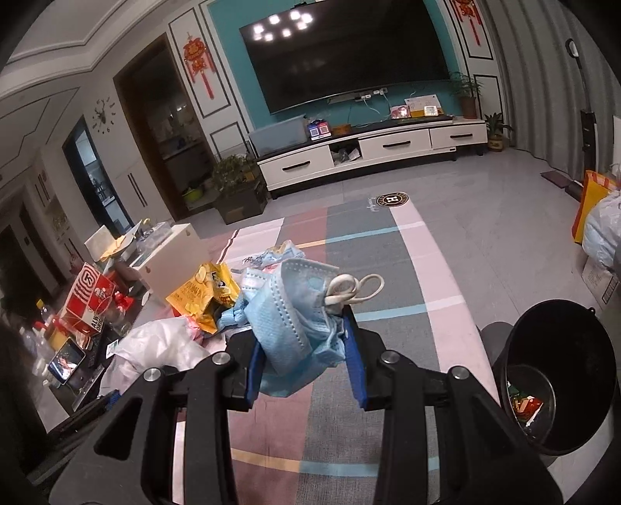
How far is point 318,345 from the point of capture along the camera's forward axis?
0.100 meters

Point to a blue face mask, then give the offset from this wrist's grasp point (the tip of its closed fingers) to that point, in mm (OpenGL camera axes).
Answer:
(295, 310), offset (-6, 13, 34)

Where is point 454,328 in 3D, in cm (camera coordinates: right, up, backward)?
(18.9, -9.9, -25.6)

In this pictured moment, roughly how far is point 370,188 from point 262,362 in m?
1.729

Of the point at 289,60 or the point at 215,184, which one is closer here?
the point at 289,60

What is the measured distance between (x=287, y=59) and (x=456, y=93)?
1548 mm

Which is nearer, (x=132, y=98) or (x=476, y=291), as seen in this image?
(x=476, y=291)

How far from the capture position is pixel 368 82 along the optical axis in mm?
1603

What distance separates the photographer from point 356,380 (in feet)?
0.242

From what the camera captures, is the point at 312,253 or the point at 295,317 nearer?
the point at 295,317

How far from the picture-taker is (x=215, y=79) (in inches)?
65.74

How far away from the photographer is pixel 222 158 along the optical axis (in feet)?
7.110

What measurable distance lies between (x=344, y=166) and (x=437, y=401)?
194.1 centimetres

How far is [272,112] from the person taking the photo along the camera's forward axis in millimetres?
1835

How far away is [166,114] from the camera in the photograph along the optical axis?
87.82 inches

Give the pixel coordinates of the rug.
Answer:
(388,279)

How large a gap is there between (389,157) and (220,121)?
1.578 meters

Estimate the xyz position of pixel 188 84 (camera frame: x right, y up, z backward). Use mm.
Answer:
(-1173, 1637, -1688)

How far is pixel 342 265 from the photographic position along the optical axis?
42.9 cm
